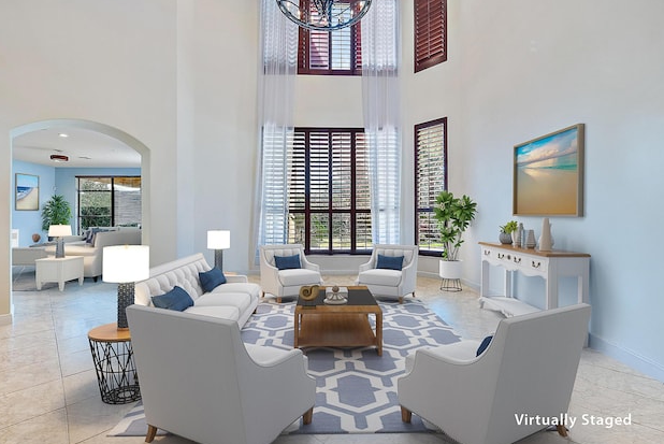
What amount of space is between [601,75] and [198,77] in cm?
624

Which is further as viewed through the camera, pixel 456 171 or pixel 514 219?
pixel 456 171

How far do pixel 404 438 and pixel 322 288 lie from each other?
2.47m

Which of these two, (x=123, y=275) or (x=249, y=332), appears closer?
(x=123, y=275)

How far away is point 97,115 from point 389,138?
533 centimetres

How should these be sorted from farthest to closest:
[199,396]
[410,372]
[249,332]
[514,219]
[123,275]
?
[514,219] → [249,332] → [123,275] → [410,372] → [199,396]

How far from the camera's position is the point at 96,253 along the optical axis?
7.08 metres

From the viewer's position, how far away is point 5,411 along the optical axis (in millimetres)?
2523

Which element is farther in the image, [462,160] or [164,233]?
[462,160]

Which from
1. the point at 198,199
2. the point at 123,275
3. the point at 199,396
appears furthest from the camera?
the point at 198,199

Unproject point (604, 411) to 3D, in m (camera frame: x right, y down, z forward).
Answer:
(1.91, 1.33, 2.51)

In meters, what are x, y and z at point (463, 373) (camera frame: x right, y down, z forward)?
(0.69, 0.79, 1.87)

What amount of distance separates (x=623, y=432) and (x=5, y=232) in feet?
21.0

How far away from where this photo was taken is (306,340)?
11.9 feet

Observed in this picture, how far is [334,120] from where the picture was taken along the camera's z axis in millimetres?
7916

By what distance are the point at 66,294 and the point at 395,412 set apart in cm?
617

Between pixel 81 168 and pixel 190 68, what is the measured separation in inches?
337

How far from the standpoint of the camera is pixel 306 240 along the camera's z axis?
801 centimetres

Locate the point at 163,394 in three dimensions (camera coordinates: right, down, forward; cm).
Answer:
(-94, 96, 200)

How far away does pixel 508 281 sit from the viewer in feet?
17.0

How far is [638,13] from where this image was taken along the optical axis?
125 inches

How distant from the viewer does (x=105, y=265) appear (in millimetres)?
2806

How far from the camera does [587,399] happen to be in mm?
2668
